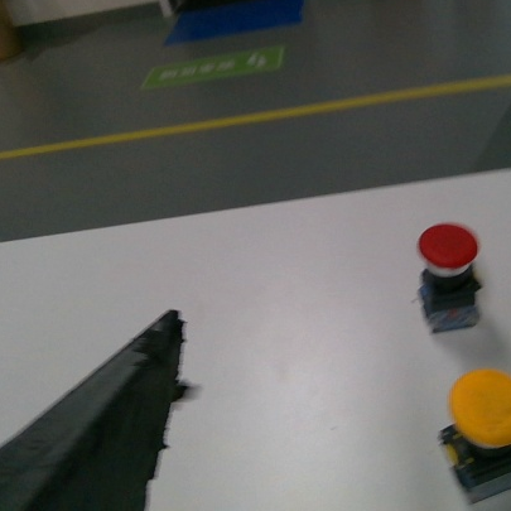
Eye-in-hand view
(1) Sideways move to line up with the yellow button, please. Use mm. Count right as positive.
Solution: 73
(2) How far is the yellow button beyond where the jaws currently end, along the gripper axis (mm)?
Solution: 82
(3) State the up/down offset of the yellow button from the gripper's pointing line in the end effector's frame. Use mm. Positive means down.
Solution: 125
